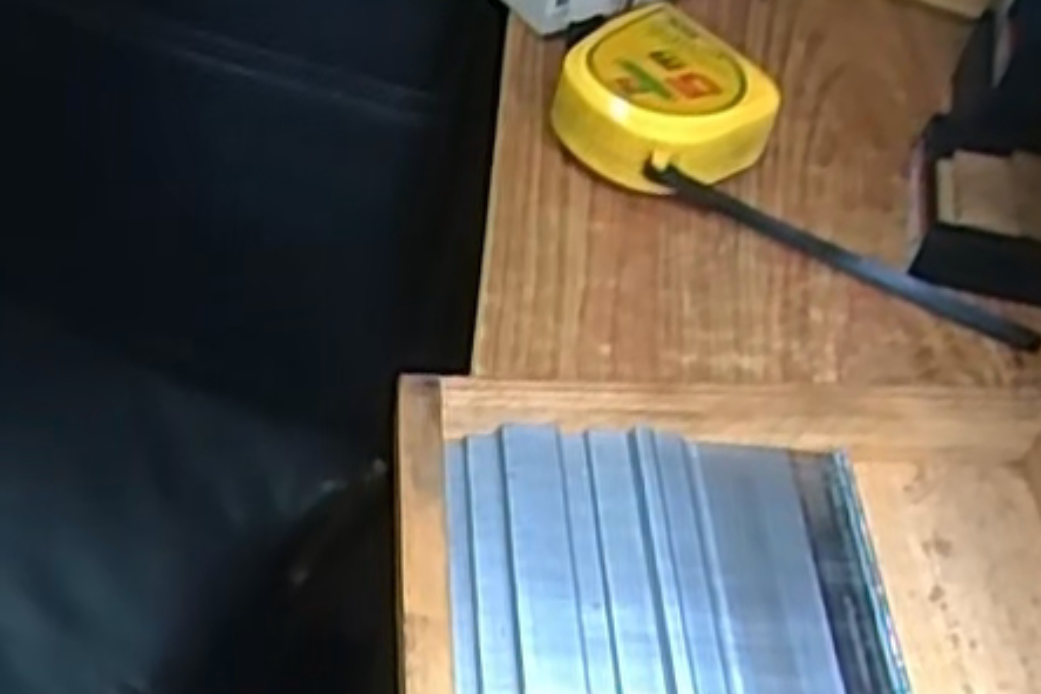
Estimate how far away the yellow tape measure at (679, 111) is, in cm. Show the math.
Opposite edges: (550, 102), (780, 101)
Actual size: about 7.9 cm
Apparent size = sqrt((780 - 550)^2 + (102 - 101)^2) = 230 px
Focal length: about 1360 px
Depth = focal length * actual size / apparent size = 1360 * 7.9 / 230 = 46.7 cm
